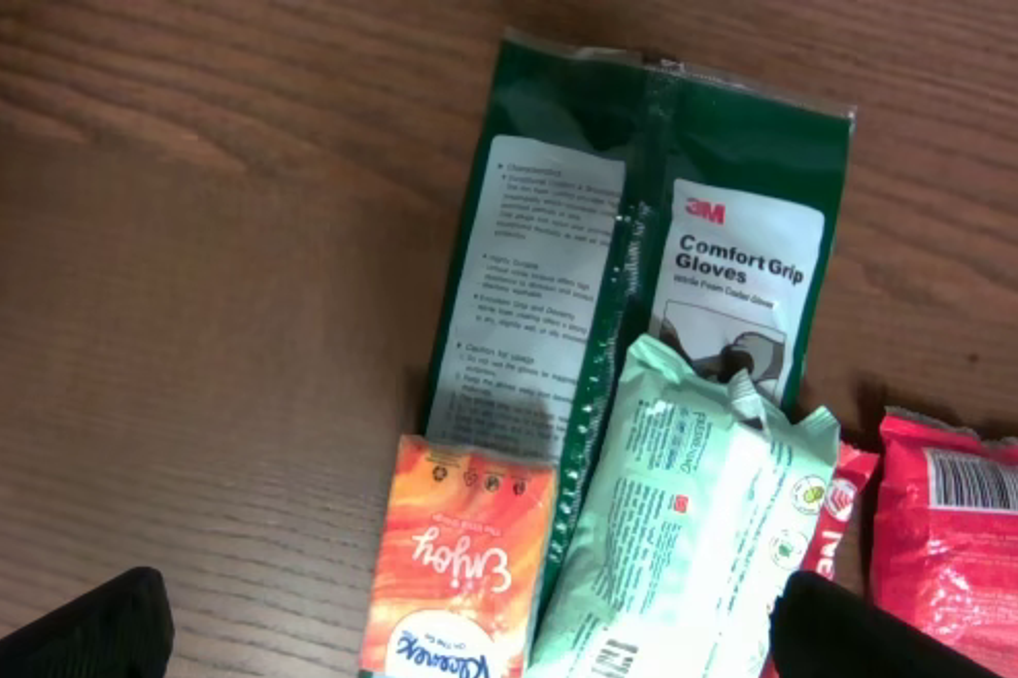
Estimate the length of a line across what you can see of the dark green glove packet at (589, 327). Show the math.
Real size: about 13.6 cm
Edges: (447, 296), (801, 374)
Size in pixels = sqrt((801 - 447)^2 + (374 - 296)^2) = 362 px
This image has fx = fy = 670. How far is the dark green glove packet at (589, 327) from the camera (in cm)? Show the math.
Depth = focal length * real size / size in pixels = 670 * 13.6 / 362 = 25.2 cm
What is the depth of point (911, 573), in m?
0.225
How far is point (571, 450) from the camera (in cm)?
23.7
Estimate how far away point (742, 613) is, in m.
0.217
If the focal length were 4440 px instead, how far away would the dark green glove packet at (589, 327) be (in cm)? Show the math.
Depth = focal length * real size / size in pixels = 4440 * 13.6 / 362 = 166.8 cm
